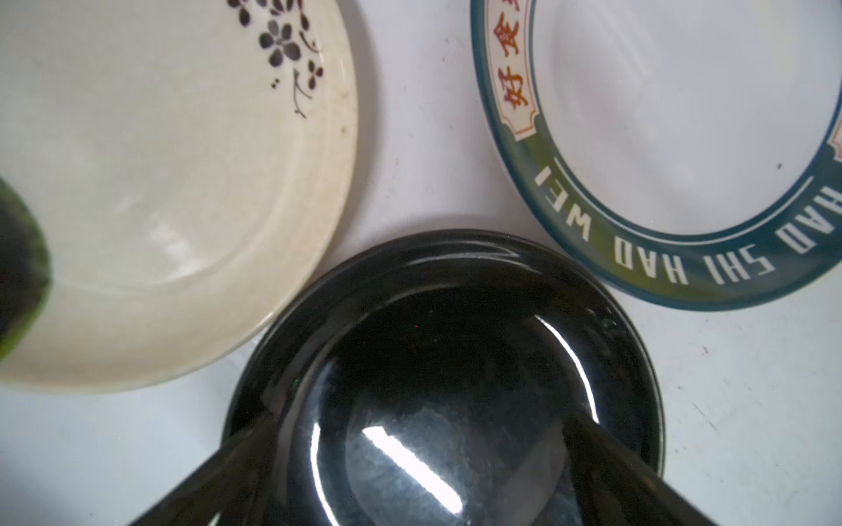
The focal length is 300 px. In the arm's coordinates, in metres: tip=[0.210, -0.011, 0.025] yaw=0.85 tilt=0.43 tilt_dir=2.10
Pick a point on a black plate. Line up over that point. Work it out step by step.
Black plate: at (425, 367)
Going straight down, the gripper lands at: (412, 407)
Error right in the picture ≈ 0.004 m
Error up in the picture ≈ 0.013 m
Picture right, in the arm's axes = (cos(yaw), sin(yaw)) = (cos(0.85), sin(0.85)) = (0.660, 0.751)
Picture up, in the arm's axes = (-sin(yaw), cos(yaw)) = (-0.751, 0.660)
Move = error right · picture right + error up · picture up = 0.004 · (0.660, 0.751) + 0.013 · (-0.751, 0.660) = (-0.007, 0.012) m
Goal = tip + move = (0.210, -0.011) + (-0.007, 0.012) = (0.203, 0.001) m
Distance to move = √((-0.007)² + 0.012²) = 0.014 m
Lined up already (within 0.02 m)? 0.014 < 0.02, so yes
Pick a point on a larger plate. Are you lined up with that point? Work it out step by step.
Larger plate: at (180, 112)
Going straight down, the gripper lands at: (412, 407)
Error right in the picture ≈ -0.071 m
Error up in the picture ≈ 0.093 m
Picture right, in the arm's axes = (cos(yaw), sin(yaw)) = (cos(0.85), sin(0.85)) = (0.660, 0.751)
Picture up, in the arm's axes = (-sin(yaw), cos(yaw)) = (-0.751, 0.660)
Move = error right · picture right + error up · picture up = -0.071 · (0.660, 0.751) + 0.093 · (-0.751, 0.660) = (-0.117, 0.008) m
Goal = tip + move = (0.210, -0.011) + (-0.117, 0.008) = (0.093, -0.003) m
Distance to move = √((-0.117)² + 0.008²) = 0.117 m
Lined up (within 0.02 m)? 0.117 ≥ 0.02, so no
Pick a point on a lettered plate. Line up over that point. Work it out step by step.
Lettered plate: at (662, 112)
Going straight down, the gripper lands at: (412, 407)
Error right in the picture ≈ 0.097 m
Error up in the picture ≈ 0.100 m
Picture right, in the arm's axes = (cos(yaw), sin(yaw)) = (cos(0.85), sin(0.85)) = (0.660, 0.751)
Picture up, in the arm's axes = (-sin(yaw), cos(yaw)) = (-0.751, 0.660)
Move = error right · picture right + error up · picture up = 0.097 · (0.660, 0.751) + 0.100 · (-0.751, 0.660) = (-0.011, 0.139) m
Goal = tip + move = (0.210, -0.011) + (-0.011, 0.139) = (0.199, 0.128) m
Distance to move = √((-0.011)² + 0.139²) = 0.139 m
Lined up already (within 0.02 m)? 0.139 ≥ 0.02, so no
